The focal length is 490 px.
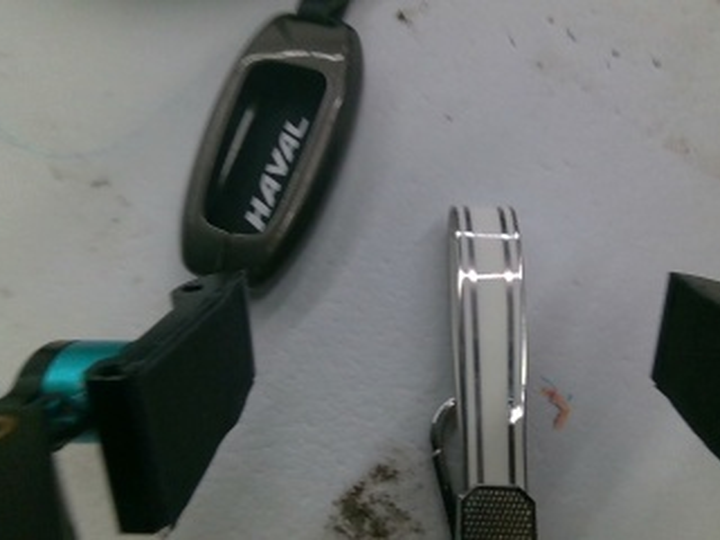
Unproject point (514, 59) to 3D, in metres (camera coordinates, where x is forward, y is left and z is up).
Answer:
(0.161, -0.052, 0.071)

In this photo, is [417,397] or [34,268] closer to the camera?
[417,397]

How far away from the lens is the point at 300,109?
0.144 m

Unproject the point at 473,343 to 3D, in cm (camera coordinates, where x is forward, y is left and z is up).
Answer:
(11.7, -2.8, -1.8)

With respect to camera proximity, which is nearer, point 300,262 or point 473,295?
point 473,295

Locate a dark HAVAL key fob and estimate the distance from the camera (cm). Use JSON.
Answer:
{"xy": [271, 145], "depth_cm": 14.1}

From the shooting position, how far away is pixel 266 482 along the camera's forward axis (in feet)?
0.422

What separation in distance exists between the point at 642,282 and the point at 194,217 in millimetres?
127

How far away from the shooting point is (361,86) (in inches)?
5.94

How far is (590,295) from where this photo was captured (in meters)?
0.135

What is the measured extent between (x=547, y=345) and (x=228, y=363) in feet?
0.285

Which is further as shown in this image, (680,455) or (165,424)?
(680,455)

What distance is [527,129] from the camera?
0.153 metres

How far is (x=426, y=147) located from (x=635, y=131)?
0.068 m

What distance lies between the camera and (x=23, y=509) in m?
0.053

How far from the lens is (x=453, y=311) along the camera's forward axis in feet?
0.427

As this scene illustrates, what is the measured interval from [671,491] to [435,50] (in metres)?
0.150

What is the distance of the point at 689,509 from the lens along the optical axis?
0.117 m
